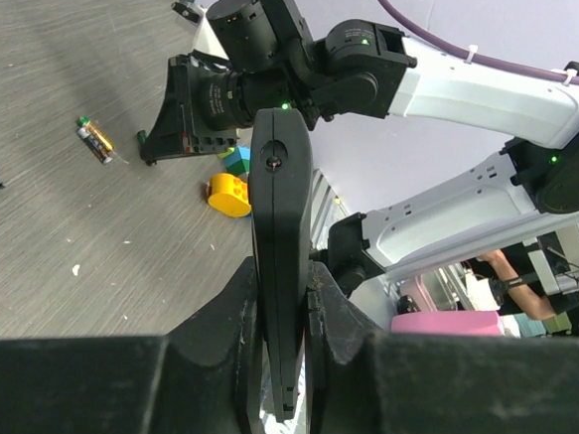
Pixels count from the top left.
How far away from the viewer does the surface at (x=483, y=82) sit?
About 37.1 centimetres.
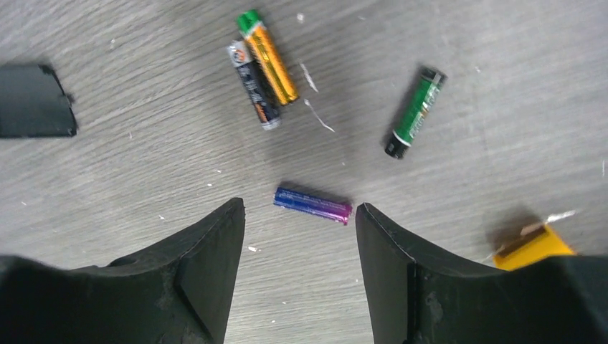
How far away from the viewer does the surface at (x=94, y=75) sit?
About 16.0 centimetres.
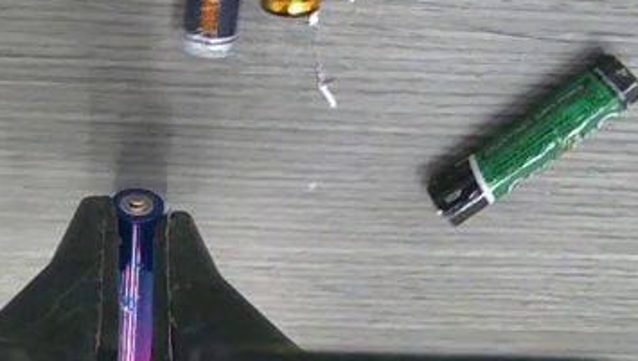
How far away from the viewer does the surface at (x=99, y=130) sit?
About 14.7 centimetres.
